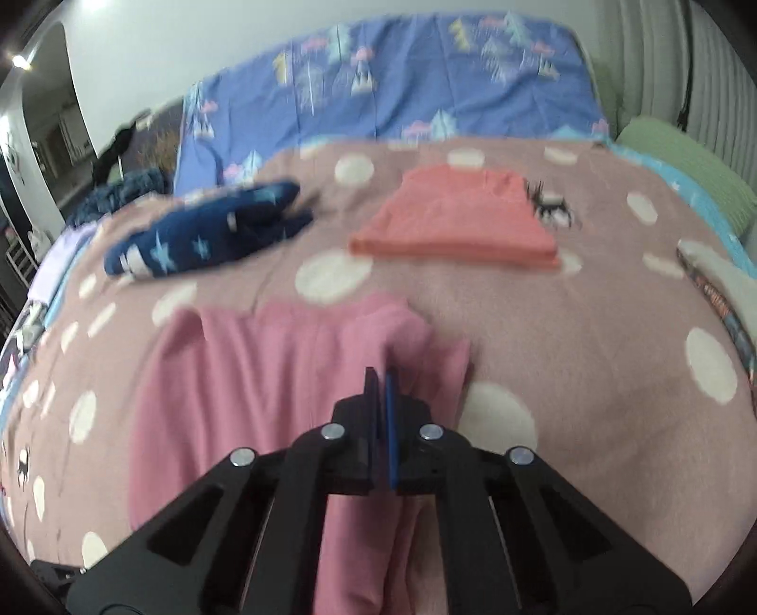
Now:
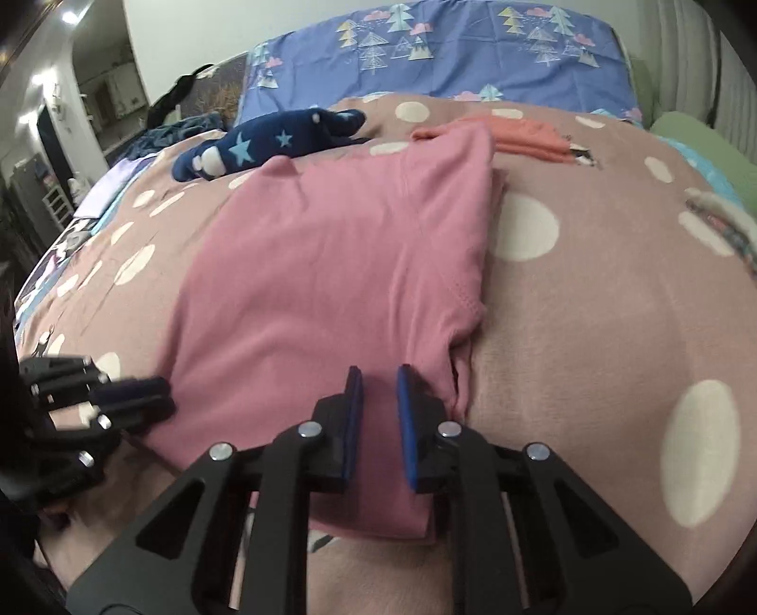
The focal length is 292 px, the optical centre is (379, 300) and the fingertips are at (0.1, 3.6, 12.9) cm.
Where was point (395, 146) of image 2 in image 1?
[324, 271]
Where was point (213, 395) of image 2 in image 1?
out of view
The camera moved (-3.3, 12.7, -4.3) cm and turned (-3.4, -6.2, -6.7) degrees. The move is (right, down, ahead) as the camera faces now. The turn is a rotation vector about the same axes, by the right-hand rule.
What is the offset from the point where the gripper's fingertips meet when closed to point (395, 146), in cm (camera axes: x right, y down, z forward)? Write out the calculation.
In image 1: (324, 271)
Lens distortion: too large to triangulate
Depth ≈ 29.5 cm
Right of the camera ≈ 1.8 cm
Down from the camera ≈ -17.3 cm
Offset = (right, down, depth) − fingertips = (1.8, -17.3, 29.5) − (0.1, 3.6, 12.9) = (1.7, -20.9, 16.6) cm
Would closing now pinch that exact spot? no
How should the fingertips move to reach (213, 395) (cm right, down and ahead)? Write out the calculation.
In image 1: out of view, so can't triangulate
Depth ≈ 12.8 cm
Right of the camera ≈ -8.6 cm
Down from the camera ≈ 4.9 cm
Offset = (right, down, depth) − fingertips = (-8.6, 4.9, 12.8) − (0.1, 3.6, 12.9) = (-8.7, 1.3, -0.1) cm
Would closing now pinch that exact spot? no
